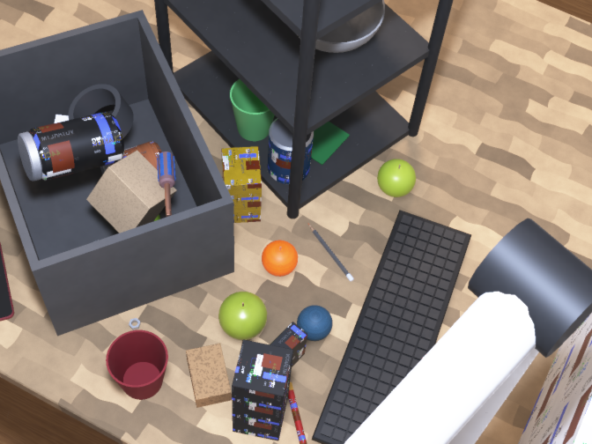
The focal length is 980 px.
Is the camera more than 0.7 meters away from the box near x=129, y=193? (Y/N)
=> Y.
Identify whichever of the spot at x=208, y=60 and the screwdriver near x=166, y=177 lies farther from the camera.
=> The spot at x=208, y=60.
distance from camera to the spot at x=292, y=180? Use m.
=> 1.58 meters.
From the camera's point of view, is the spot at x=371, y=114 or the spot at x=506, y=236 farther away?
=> The spot at x=371, y=114.
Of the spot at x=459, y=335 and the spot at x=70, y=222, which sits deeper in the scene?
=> The spot at x=70, y=222.
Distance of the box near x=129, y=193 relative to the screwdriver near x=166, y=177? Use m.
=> 0.06 meters.
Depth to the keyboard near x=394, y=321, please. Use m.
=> 1.58 meters.
